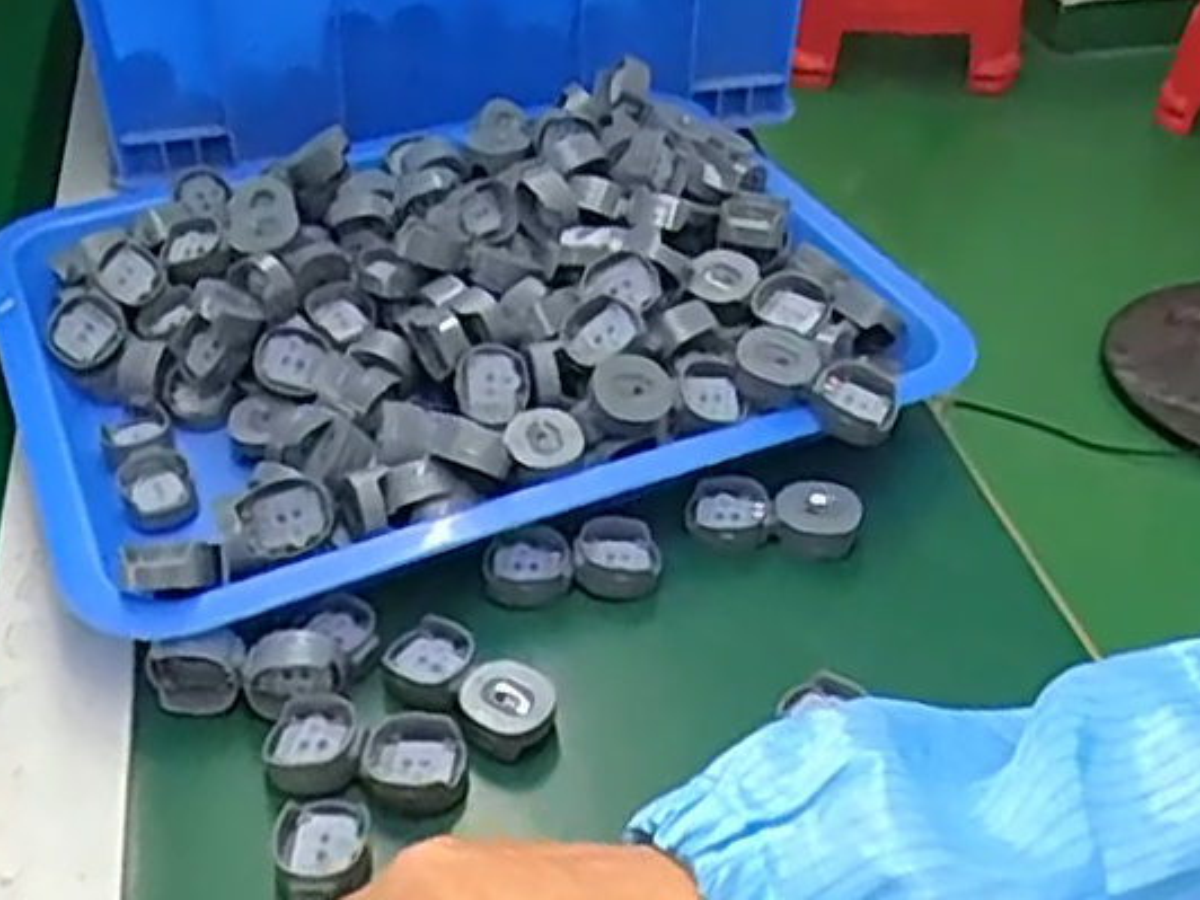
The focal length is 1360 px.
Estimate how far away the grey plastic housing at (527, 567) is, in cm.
45.3
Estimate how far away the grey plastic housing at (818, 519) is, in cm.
46.9
